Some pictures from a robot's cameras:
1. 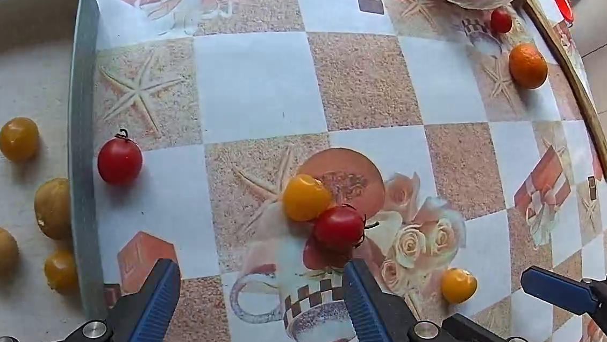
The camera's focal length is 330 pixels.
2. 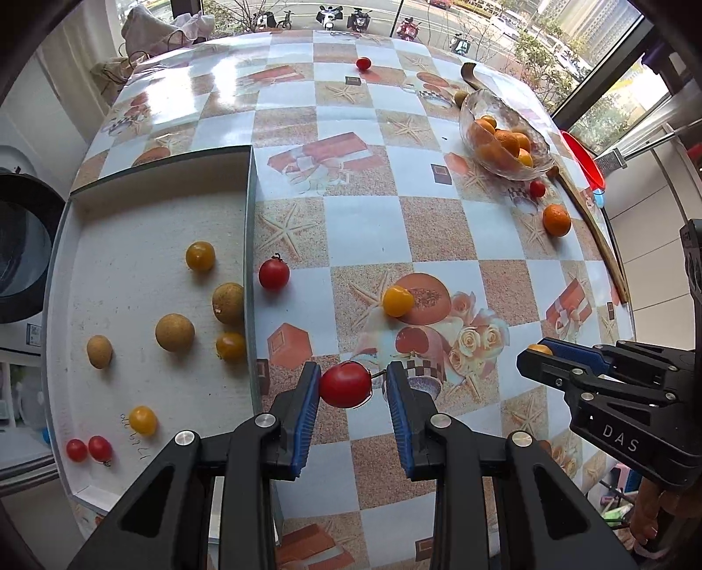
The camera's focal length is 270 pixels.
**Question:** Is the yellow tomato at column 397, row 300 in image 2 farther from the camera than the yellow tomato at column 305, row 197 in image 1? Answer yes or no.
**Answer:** Yes.

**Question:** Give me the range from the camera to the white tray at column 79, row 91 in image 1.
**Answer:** ~0.130m.

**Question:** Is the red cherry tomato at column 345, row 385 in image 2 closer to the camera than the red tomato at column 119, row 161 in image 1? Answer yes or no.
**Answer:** Yes.

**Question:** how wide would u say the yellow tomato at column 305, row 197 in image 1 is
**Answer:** ~0.023m.

